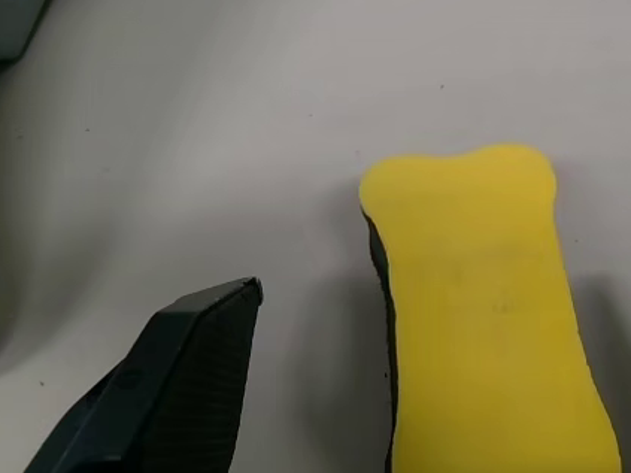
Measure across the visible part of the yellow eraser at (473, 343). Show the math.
Real size: about 3.1 cm
Edge pixels: (392, 352), (577, 333)
Size in the image = sqrt((577 - 392)^2 + (352 - 333)^2) = 186 px
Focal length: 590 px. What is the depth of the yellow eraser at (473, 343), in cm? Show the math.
Depth = focal length * real size / size in the image = 590 * 3.1 / 186 = 9.8 cm
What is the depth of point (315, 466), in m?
0.101
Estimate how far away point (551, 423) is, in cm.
9.0
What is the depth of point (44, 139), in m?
0.142
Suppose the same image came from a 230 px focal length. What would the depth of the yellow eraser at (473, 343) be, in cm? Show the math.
Depth = focal length * real size / size in the image = 230 * 3.1 / 186 = 3.8 cm
